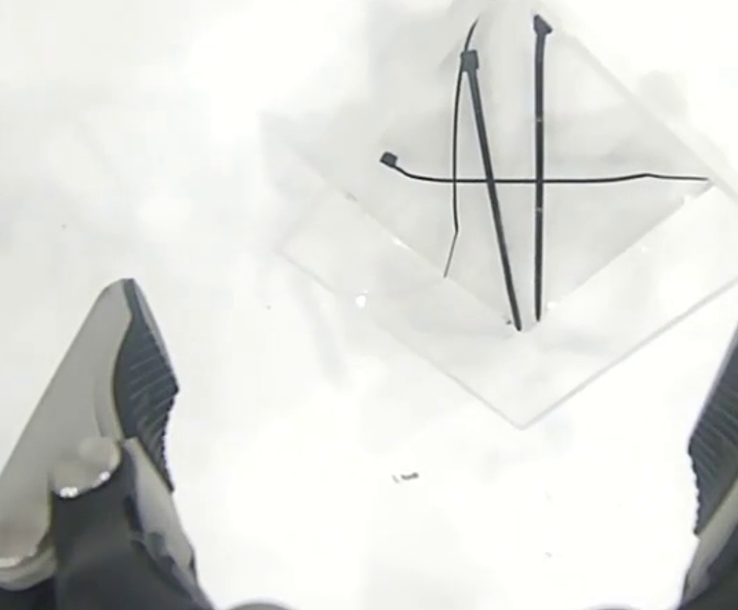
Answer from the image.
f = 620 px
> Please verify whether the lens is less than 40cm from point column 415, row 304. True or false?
True
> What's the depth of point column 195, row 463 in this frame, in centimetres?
About 29.8cm
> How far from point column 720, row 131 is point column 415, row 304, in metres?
About 0.111m
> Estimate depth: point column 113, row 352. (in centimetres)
About 10.7cm
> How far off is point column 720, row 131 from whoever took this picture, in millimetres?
About 157mm
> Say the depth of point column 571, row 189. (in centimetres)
About 17.8cm
